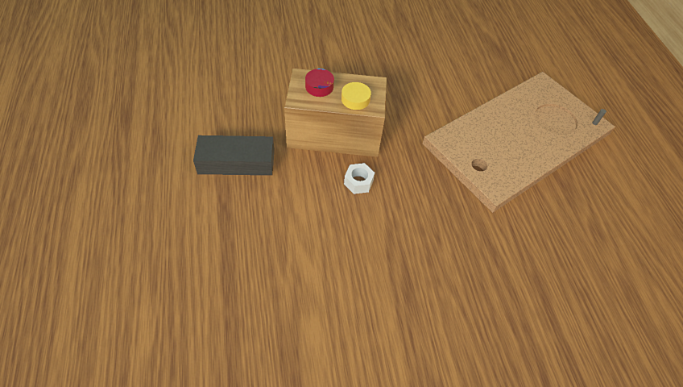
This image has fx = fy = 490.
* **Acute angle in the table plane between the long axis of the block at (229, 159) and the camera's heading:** 84°
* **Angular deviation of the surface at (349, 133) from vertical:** 0°
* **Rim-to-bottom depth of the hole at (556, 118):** 0.4 cm
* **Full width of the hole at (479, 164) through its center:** 1.6 cm
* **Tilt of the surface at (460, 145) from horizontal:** 0°
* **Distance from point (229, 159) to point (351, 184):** 11.8 cm
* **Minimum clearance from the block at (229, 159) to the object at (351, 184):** 7.1 cm
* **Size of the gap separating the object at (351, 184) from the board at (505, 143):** 7.3 cm
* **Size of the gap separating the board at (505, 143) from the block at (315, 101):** 4.6 cm
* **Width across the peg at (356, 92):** 2.7 cm
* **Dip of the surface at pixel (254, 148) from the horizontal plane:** 0°
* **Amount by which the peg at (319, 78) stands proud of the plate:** 1.1 cm
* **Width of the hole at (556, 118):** 4.6 cm
